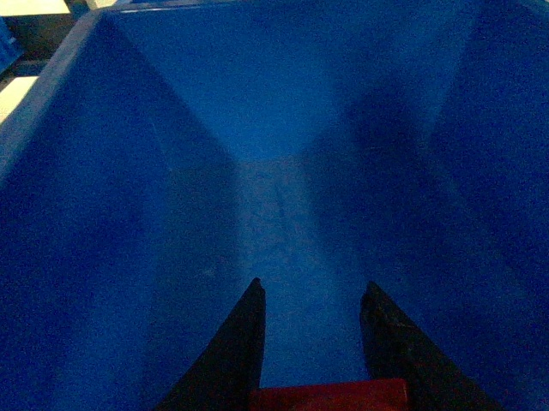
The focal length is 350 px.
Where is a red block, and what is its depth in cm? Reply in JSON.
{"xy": [330, 396], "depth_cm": 6.5}
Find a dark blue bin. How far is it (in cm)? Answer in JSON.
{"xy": [283, 128], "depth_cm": 38.0}
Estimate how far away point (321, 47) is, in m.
0.321
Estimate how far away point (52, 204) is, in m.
0.176
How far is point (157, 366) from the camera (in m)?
0.255
